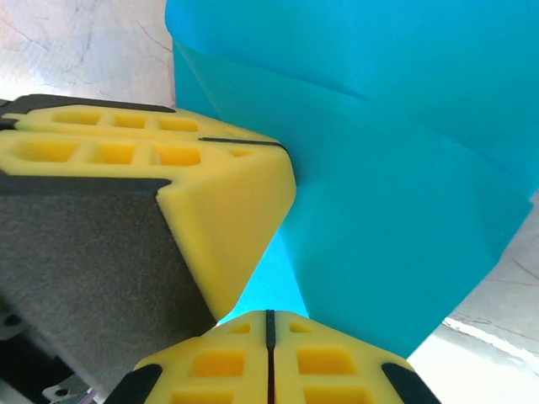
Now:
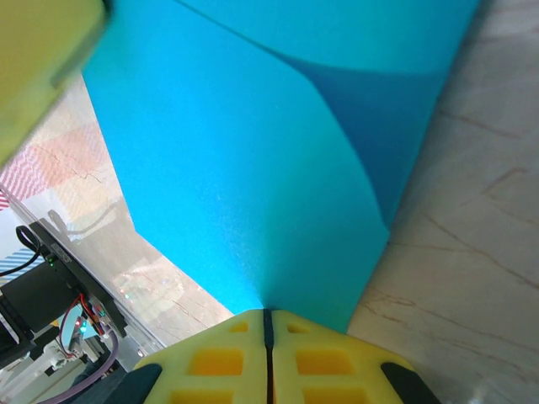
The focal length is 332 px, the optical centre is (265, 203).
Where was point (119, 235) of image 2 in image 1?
hidden
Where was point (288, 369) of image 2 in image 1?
on the gripper
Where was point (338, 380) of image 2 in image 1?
on the gripper
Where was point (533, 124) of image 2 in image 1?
out of view
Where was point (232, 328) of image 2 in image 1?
on the gripper
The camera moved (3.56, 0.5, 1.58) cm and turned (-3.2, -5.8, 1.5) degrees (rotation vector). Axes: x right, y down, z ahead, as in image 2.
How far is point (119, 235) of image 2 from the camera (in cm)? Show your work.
Same point in image 1: hidden, so can't triangulate
Depth by eye ~ 16.6 cm
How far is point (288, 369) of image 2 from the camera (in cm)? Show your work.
Same point in image 1: it moves with the camera, so can't triangulate
Depth by eye ~ 6.1 cm
